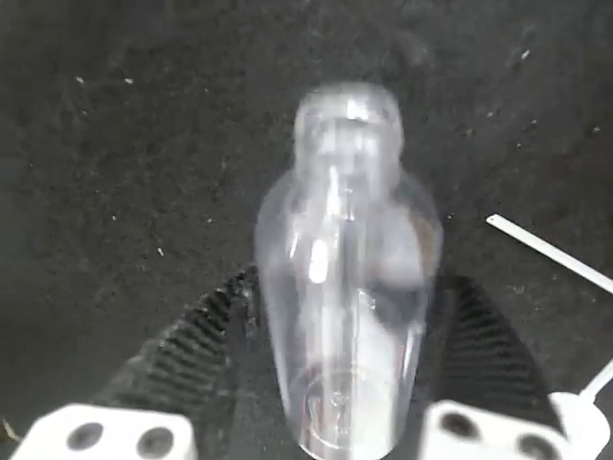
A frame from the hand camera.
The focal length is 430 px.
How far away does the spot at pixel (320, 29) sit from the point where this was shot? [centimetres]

About 10.8 cm

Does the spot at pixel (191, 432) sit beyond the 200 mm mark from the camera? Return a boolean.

False

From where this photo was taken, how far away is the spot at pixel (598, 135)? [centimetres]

About 11.8 cm

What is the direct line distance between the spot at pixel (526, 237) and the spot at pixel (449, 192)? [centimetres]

About 2.9 cm

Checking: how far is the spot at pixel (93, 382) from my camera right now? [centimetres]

About 17.5 cm

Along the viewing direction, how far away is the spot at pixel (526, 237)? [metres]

About 0.133 m

